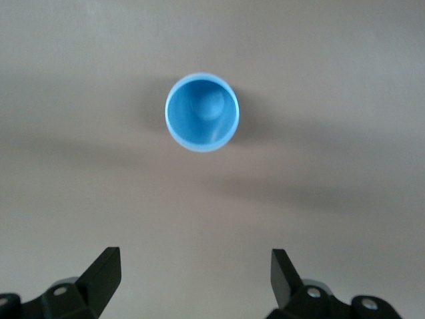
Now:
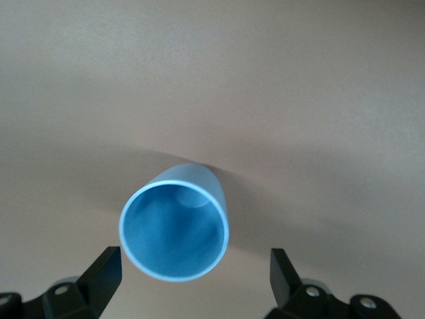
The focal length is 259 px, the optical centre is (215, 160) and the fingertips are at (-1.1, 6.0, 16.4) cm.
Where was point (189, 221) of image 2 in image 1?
[208, 125]
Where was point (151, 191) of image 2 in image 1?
[180, 91]
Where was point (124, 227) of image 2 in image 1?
[168, 116]
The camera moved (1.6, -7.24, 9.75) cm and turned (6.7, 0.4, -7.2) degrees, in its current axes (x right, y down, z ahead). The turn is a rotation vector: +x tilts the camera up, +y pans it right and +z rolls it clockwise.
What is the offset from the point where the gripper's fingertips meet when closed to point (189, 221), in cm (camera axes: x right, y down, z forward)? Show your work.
Match in image 1: (208, 125)
Lens distortion: small
Without the rotation = (208, 125) rotated by (-6.7, -0.4, 7.2) degrees = (209, 155)
Shift in y = 155 − 221 = -66 px
Pixels from centre = 155 − 160 = -5 px
Depth = (focal length × move down − pixels from centre × move ahead) / shift = (259 × (-7.24) − (-5) × 9.75) / (-66) = (-1875.16 − (-48.75)) / (-66) = -1826.41 / (-66) = 27.7 cm
Right of the camera = (x − centre x) × depth / focal length = (189 − 215) × 27.7 / 259 = -2.8 cm
Down from the camera = (y − centre y) × depth / focal length = (221 − 160) × 27.7 / 259 = 6.5 cm
Offset = (right, down, depth) − fingertips = (-2.8, 6.5, 27.7) − (-1.1, 6.0, 16.4) = (-1.7, 0.5, 11.3) cm
Is that point where the fingertips would close? no
